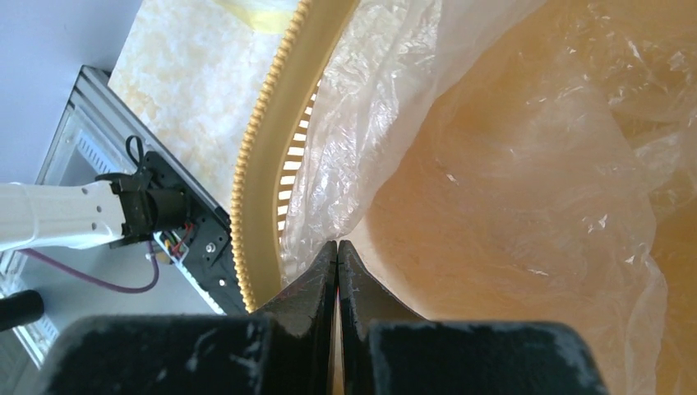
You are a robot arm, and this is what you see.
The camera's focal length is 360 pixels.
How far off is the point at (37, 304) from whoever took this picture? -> 69.2 cm.
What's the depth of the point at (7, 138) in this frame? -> The depth is 58.5 cm.
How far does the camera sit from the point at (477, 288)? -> 20.7 cm from the camera.
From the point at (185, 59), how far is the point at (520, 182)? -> About 49.1 cm.
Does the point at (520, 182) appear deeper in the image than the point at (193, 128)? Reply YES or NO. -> NO
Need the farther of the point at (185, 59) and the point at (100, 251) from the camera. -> That would be the point at (100, 251).
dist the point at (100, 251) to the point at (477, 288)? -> Roughly 66.4 cm.
